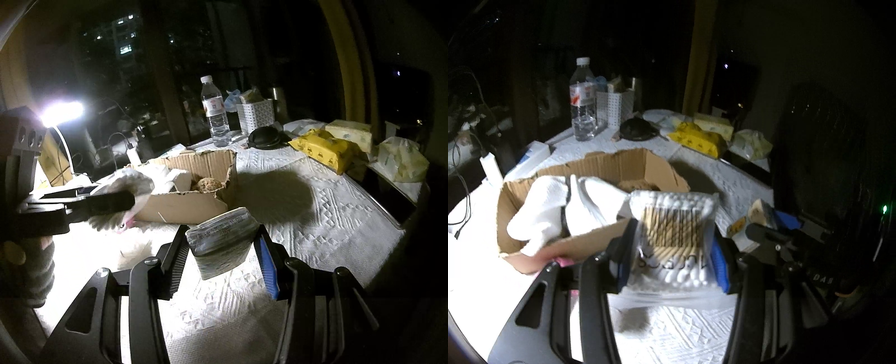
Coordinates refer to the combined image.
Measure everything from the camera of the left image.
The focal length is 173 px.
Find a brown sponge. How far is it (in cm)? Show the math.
Pixel: (206, 183)
Edges: (197, 187), (220, 181)
Size in pixels = √((220 − 197)² + (187 − 181)²) = 24 px
True size ≈ 4.0 cm
Depth = focal length × true size / size in pixels = 173 × 4.0 / 24 = 28.8 cm
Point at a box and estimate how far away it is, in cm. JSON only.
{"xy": [190, 207], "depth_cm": 23.7}
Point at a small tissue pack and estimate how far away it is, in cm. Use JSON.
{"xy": [224, 241], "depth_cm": 10.2}
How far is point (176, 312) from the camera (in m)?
0.145
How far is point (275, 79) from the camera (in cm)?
60.9
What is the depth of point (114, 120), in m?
0.487
